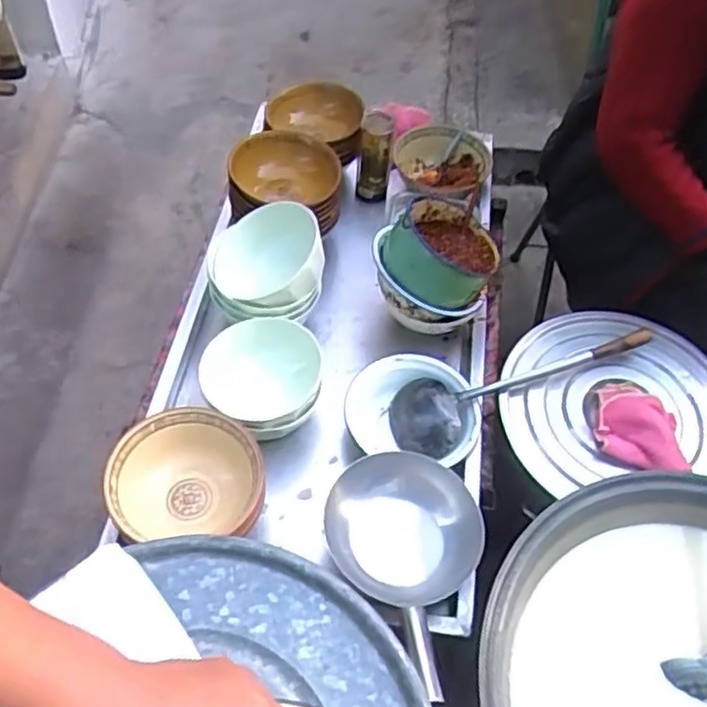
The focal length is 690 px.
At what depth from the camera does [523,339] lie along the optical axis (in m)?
1.07

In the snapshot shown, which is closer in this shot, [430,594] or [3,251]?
[430,594]

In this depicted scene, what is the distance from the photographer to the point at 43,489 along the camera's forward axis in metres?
1.36

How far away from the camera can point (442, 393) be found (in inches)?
40.28

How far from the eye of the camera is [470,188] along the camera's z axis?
1.26m

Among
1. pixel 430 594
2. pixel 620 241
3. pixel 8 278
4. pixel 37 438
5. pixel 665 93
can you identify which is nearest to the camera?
pixel 430 594

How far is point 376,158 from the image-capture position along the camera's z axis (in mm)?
1245

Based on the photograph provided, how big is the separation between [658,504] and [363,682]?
0.46m

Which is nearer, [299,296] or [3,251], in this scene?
[299,296]

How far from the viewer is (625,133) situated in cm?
100.1

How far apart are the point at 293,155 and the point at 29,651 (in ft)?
3.18

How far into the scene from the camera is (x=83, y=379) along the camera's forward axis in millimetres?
1458

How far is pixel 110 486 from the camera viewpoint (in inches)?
33.20

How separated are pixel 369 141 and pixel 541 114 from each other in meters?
0.87

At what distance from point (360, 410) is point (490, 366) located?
23.3cm

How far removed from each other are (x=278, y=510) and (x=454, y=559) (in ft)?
0.90

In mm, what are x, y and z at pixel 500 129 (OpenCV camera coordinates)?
(392, -597, 1844)

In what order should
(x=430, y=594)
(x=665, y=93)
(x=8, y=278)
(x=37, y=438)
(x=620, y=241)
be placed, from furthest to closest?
(x=8, y=278) > (x=37, y=438) > (x=620, y=241) > (x=665, y=93) > (x=430, y=594)

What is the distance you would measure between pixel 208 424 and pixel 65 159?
1.17m

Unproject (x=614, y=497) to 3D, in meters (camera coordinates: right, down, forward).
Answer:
(0.323, 0.179, 0.855)

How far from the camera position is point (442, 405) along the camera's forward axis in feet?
3.31

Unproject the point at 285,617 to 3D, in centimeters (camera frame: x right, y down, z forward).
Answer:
(-6.3, 24.4, 63.9)

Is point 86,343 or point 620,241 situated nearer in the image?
point 620,241
